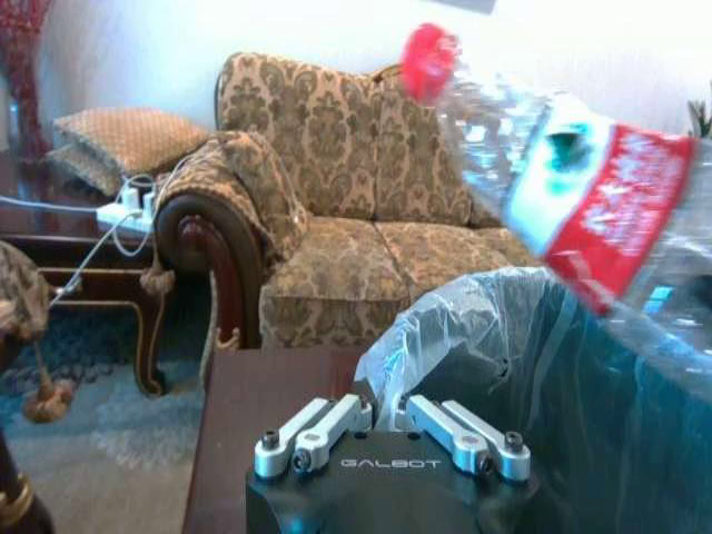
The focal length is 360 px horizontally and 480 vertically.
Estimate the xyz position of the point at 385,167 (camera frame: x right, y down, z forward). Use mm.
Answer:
(129, -371, 1759)

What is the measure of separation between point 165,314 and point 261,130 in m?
0.706

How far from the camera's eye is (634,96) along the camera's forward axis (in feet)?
7.513

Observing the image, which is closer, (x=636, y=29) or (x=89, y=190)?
(x=89, y=190)

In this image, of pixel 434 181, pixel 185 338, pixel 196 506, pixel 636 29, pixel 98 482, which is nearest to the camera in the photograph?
pixel 196 506

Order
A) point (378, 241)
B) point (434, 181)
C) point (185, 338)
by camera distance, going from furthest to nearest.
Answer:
point (434, 181) > point (378, 241) > point (185, 338)

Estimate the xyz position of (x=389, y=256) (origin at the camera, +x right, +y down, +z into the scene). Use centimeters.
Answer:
(12.8, -3.9, 149.4)

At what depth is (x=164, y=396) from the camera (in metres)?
1.354

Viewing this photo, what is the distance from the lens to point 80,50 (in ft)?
5.355

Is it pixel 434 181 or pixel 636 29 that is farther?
pixel 636 29

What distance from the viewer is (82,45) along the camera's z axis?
162.9 cm

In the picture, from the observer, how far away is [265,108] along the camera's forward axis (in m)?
1.585

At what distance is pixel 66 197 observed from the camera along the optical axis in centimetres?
133.8

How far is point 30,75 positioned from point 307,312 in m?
1.417

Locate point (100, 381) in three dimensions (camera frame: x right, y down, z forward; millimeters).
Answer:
(-1001, 327, 1388)

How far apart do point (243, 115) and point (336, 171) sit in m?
0.447

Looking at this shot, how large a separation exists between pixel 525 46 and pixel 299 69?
1.330 m

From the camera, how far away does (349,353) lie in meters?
0.884

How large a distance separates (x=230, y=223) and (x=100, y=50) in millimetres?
1128

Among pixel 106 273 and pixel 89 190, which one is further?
pixel 89 190

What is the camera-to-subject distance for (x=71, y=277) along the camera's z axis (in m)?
1.169

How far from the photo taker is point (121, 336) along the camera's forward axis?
1523mm

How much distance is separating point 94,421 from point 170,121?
0.926 m
